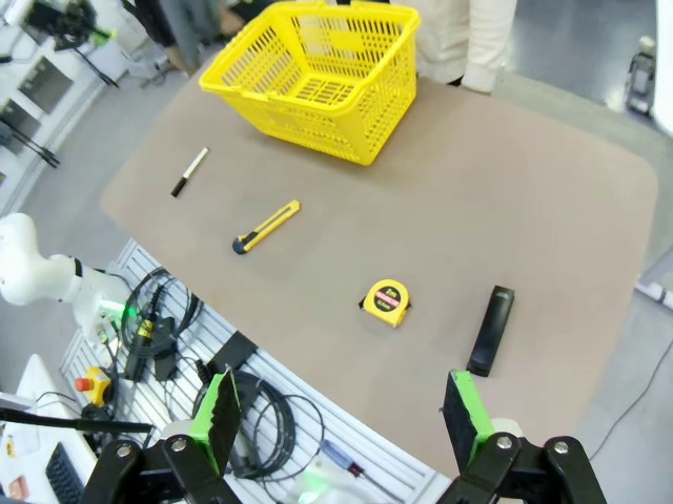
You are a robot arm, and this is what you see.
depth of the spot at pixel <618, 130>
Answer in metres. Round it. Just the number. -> 1.43
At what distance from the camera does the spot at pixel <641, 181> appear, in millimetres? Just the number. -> 481
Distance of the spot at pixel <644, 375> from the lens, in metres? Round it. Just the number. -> 1.05
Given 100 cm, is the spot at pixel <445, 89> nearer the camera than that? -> yep
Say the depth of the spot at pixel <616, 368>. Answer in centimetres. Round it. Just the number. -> 111
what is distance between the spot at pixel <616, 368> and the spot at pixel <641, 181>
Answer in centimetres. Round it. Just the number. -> 98
